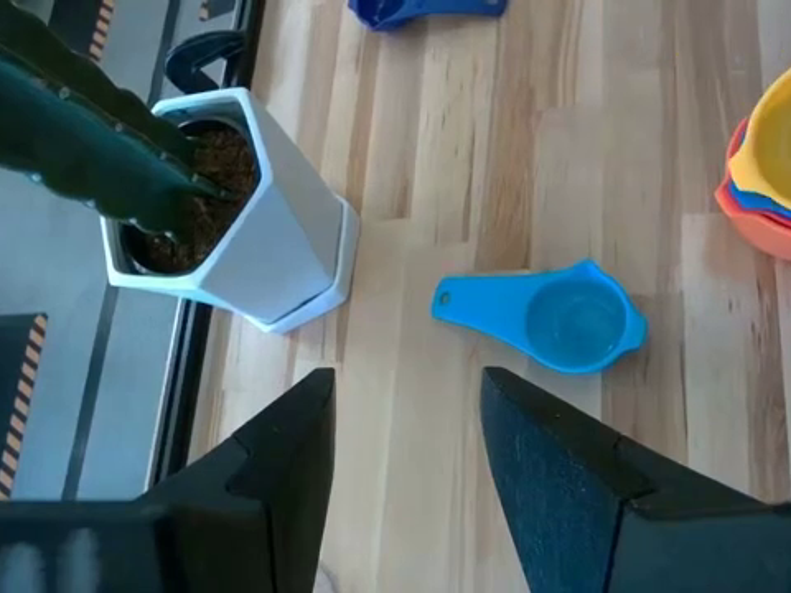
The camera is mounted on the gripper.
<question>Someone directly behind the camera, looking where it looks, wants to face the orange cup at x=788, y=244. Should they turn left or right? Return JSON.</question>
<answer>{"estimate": "right"}</answer>
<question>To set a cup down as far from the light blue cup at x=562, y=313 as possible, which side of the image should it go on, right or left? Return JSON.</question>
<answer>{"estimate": "left"}</answer>
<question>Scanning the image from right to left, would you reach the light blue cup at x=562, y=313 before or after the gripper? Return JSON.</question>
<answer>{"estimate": "before"}</answer>
